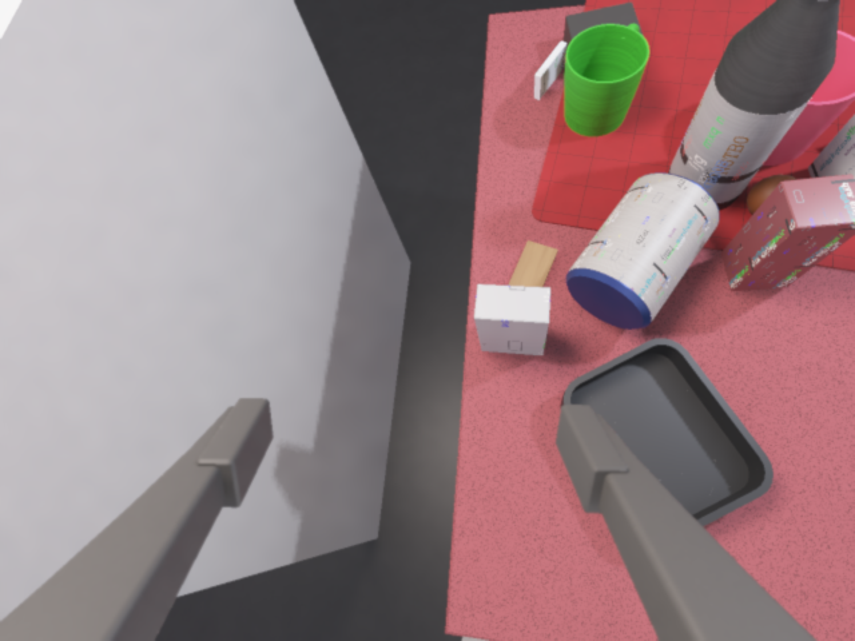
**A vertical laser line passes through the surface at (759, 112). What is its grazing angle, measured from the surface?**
0 deg

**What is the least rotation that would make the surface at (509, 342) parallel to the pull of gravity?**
0 deg

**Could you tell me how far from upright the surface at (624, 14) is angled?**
90 deg

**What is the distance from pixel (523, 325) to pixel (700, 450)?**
16.8 cm

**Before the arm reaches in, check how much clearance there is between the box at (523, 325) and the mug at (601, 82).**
20.4 cm

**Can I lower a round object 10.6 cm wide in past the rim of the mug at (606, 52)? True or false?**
false

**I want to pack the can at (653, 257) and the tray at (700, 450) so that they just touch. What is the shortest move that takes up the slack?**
1.1 cm

